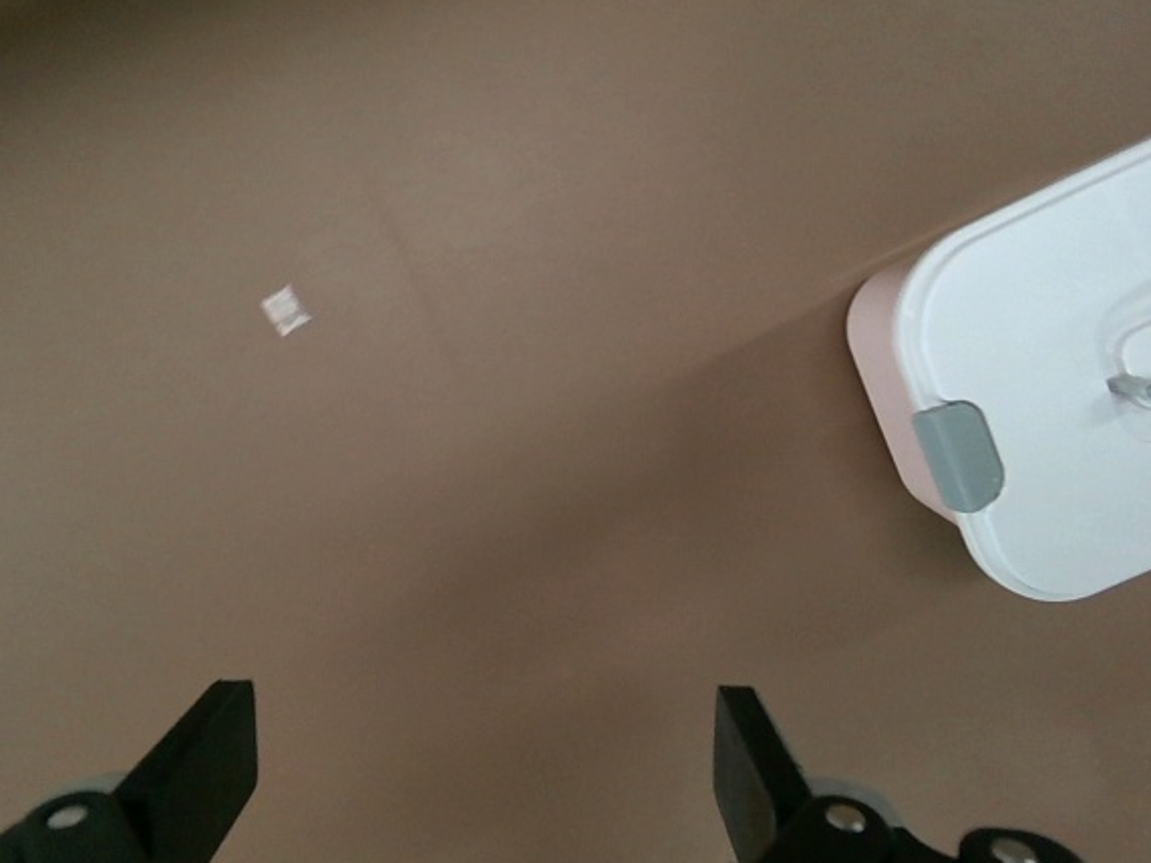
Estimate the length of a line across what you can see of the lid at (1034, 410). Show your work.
Physical size ≈ 23.6 cm
Edge pixels: (1034, 194), (1034, 596)
Apparent size = 596 − 194 = 402 px
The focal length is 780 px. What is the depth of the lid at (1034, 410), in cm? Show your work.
Depth = focal length × physical size / apparent size = 780 × 23.6 / 402 = 45.8 cm
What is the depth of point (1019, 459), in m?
0.453
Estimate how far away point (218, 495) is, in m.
0.581
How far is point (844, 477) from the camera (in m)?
0.602
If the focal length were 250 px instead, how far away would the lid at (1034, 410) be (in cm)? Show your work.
Depth = focal length × physical size / apparent size = 250 × 23.6 / 402 = 14.7 cm
